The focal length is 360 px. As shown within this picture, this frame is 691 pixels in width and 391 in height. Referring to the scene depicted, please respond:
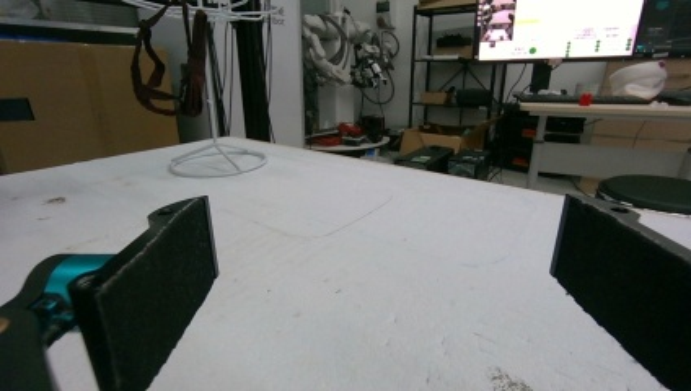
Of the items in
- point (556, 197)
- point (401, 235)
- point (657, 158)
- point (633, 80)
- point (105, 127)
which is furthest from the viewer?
point (105, 127)

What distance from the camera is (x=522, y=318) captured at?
0.199 m

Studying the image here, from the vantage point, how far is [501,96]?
287.3 cm

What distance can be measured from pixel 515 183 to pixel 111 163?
237.0 cm

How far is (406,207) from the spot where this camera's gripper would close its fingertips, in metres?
0.250

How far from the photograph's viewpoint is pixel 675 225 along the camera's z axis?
30.8 cm

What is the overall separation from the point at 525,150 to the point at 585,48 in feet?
4.021

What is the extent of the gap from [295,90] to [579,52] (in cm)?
169.1

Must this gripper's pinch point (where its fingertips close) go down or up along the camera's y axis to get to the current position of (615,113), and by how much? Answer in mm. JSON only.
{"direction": "up", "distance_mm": 275}

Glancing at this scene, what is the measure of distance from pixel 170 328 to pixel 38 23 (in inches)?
94.51

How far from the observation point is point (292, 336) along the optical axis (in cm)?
18.8

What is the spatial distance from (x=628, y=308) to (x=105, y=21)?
250.5 centimetres

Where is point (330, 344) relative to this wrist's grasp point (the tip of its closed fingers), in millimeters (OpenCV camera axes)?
(-17, 71, 70)

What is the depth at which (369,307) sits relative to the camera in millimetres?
211

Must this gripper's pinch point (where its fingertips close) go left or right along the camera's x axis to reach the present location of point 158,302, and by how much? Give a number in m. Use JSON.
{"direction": "left", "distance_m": 0.046}

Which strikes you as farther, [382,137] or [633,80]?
[382,137]

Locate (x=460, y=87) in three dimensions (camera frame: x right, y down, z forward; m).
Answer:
(1.024, -0.958, 3.144)

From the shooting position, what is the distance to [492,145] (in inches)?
107.20

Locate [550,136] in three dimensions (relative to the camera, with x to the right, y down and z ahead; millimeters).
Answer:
(1332, -383, 2293)

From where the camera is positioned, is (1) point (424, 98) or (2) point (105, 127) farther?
(1) point (424, 98)

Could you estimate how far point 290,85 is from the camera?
8.063 ft

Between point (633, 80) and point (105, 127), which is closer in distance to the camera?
point (633, 80)

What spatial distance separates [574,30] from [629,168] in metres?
0.658

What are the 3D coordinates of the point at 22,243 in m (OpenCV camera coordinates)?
(-0.269, 0.041, 0.293)

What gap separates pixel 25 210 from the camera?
359mm

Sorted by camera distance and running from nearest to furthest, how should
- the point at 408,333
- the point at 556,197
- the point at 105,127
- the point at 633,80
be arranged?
the point at 408,333 → the point at 556,197 → the point at 633,80 → the point at 105,127

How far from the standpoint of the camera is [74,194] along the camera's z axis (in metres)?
0.407
